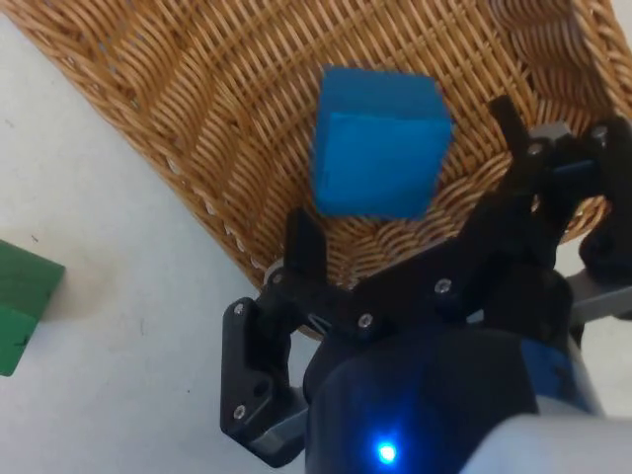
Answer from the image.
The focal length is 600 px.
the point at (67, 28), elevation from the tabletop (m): 0.057
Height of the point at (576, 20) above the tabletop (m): 0.063
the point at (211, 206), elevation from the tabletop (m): 0.062
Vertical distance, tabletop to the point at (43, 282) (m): 0.020
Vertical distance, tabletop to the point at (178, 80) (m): 0.030
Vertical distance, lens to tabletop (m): 0.302
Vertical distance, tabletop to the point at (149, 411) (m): 0.000
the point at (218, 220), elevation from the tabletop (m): 0.059
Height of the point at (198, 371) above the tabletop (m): 0.000
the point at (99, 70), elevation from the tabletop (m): 0.060
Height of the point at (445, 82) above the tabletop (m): 0.015
